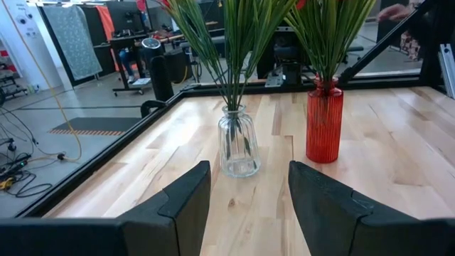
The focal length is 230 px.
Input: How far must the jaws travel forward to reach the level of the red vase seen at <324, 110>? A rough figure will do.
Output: 24 centimeters along the approach axis.
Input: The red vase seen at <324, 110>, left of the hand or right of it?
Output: From what I can see, right.
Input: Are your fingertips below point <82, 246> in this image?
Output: No.
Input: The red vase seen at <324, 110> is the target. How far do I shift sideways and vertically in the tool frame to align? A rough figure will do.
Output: Go 13 centimeters right and 3 centimeters down.
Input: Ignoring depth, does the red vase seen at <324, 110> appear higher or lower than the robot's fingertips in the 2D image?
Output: In the 2D image, the red vase seen at <324, 110> appears higher than the robot's fingertips.
